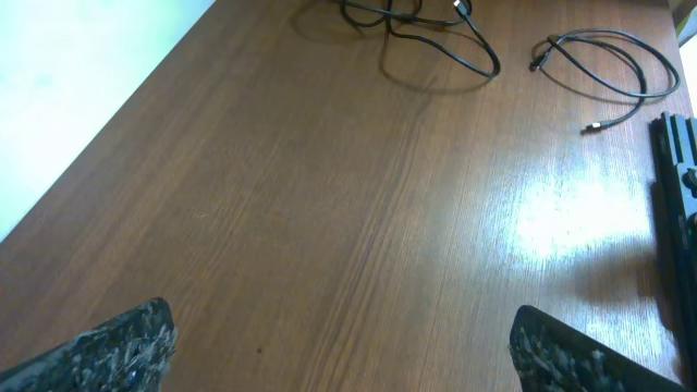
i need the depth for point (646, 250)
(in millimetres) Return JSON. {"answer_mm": 416}
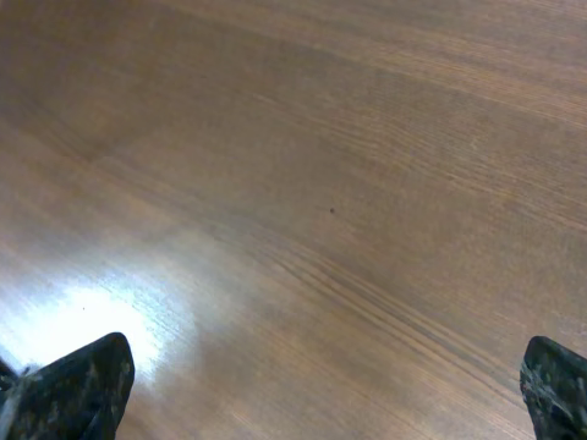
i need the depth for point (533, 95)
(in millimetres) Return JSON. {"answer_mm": 394}
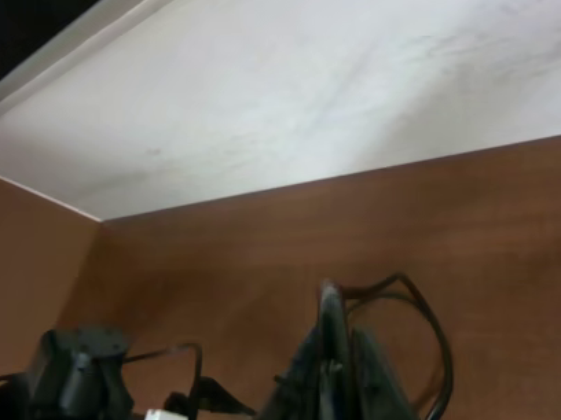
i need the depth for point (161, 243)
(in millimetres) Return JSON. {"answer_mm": 1004}
